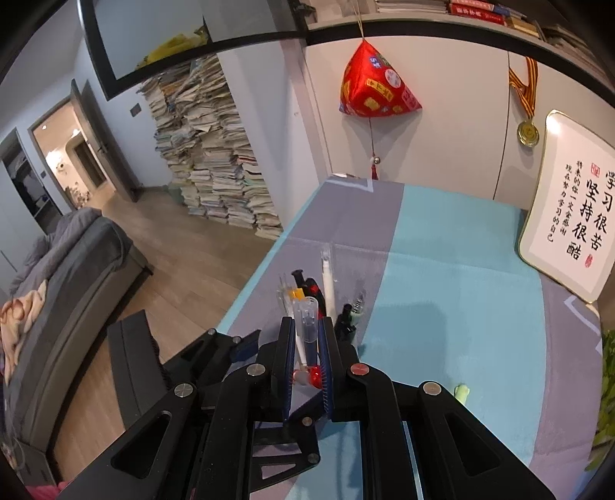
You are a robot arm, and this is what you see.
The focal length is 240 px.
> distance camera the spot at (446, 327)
around 23.2 centimeters
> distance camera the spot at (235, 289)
around 104.2 centimeters
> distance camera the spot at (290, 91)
around 50.5 centimeters
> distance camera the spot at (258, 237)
around 124.0 centimeters
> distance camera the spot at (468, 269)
around 27.0 centimeters
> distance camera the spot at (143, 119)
around 146.3 centimeters
